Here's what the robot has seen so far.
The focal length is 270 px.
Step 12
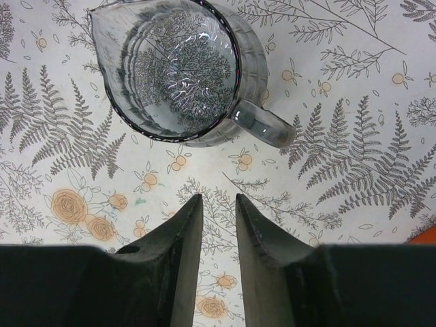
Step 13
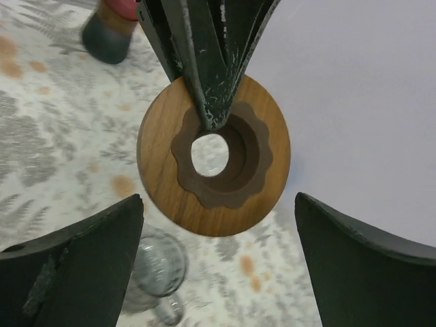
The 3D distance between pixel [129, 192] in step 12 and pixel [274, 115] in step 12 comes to 17.5 centimetres.
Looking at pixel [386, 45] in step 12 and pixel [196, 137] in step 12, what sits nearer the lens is pixel [196, 137] in step 12.
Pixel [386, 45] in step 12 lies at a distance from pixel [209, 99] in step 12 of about 14.8 centimetres.
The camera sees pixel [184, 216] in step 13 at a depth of 14.5 centimetres.
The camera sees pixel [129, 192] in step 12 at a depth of 26.7 centimetres.
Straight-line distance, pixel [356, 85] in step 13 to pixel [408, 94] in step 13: 8.8 centimetres.
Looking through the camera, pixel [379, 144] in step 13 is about 49.2 centimetres away.
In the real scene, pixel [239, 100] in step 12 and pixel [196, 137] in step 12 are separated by 3.1 centimetres, point to point.
